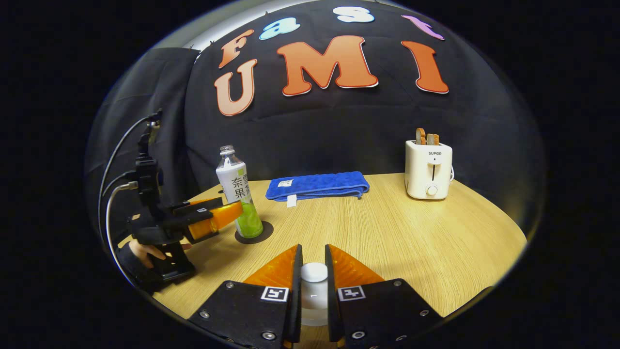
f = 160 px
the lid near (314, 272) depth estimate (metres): 0.105
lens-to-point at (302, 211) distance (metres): 0.450
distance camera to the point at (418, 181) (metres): 0.373
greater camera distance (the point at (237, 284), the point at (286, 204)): point at (286, 204)
